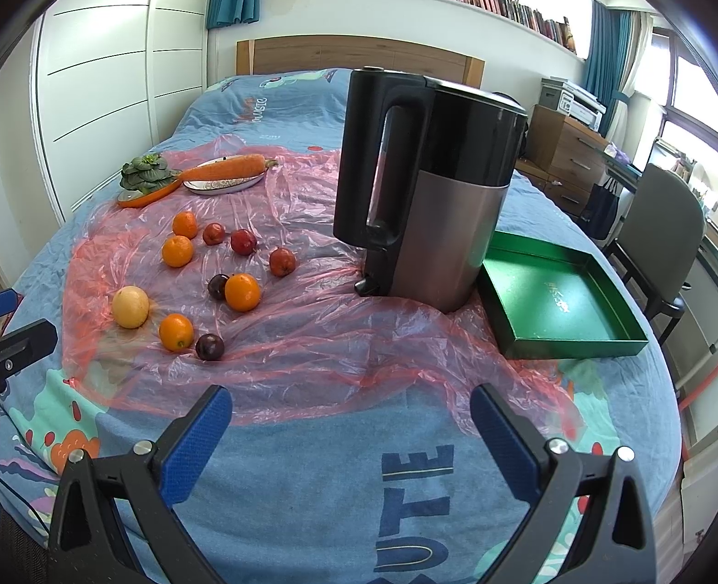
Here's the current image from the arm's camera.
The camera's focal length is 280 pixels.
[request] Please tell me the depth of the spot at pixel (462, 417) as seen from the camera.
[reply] 8.3 in
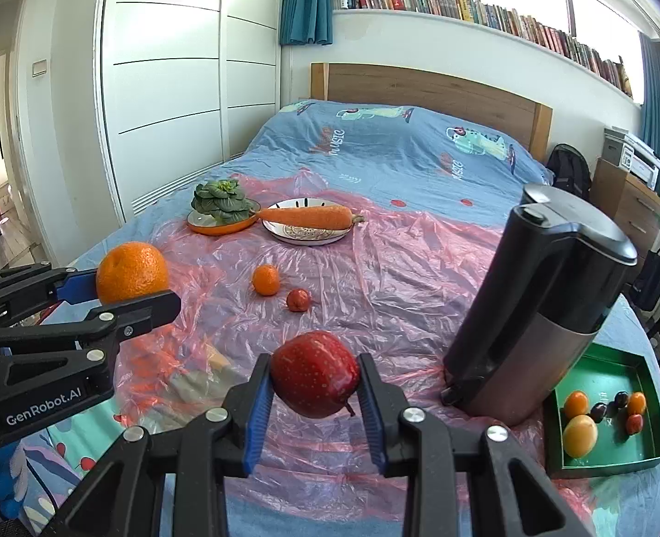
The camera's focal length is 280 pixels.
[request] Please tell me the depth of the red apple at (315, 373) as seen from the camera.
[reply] 3.8 in
